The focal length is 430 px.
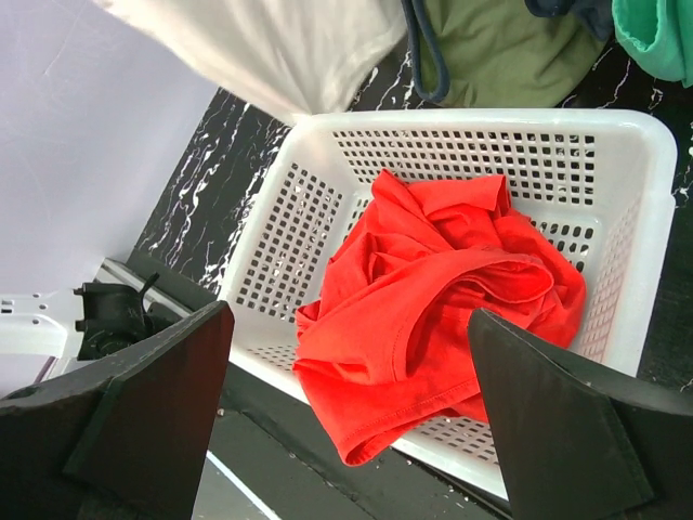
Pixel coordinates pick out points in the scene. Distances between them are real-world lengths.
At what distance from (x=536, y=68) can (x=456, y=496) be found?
399 millimetres

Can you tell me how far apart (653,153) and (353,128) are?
0.830 feet

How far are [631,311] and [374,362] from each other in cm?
16.1

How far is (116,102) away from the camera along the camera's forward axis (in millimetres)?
714

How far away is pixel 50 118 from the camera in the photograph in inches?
25.68

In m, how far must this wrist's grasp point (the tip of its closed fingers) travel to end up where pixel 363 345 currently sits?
0.155

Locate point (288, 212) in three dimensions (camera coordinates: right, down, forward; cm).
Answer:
(-6.8, -5.6, 46.2)

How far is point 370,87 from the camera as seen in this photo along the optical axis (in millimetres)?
572

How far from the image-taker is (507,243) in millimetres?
367

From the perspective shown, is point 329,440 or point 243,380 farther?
point 243,380

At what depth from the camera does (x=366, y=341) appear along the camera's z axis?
0.978ft

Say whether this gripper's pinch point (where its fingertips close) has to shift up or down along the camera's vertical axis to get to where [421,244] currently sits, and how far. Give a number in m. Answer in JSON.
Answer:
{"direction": "up", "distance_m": 0.037}

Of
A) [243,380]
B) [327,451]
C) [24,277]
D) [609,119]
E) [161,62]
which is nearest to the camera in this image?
[609,119]

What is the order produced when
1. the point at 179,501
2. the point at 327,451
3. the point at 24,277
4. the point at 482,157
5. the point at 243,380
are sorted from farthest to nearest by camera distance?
the point at 24,277, the point at 243,380, the point at 327,451, the point at 482,157, the point at 179,501

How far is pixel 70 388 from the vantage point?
7.8 cm

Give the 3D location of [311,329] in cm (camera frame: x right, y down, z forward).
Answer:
(-3.1, 5.0, 32.8)

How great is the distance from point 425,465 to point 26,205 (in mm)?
700

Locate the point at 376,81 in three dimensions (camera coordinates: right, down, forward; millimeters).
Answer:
(34, -246, 569)

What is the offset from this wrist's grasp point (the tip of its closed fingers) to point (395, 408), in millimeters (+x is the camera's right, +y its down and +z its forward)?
(33, 81, 144)

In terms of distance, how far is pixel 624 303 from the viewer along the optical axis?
24.7 centimetres

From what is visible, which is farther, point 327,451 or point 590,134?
point 327,451

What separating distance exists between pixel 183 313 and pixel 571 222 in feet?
1.649

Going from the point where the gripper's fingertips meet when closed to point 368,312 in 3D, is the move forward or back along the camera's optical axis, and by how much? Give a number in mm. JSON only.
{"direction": "forward", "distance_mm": 160}

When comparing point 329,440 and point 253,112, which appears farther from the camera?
point 253,112

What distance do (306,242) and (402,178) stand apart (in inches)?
4.99

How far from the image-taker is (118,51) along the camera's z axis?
695mm

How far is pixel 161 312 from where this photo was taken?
622 millimetres
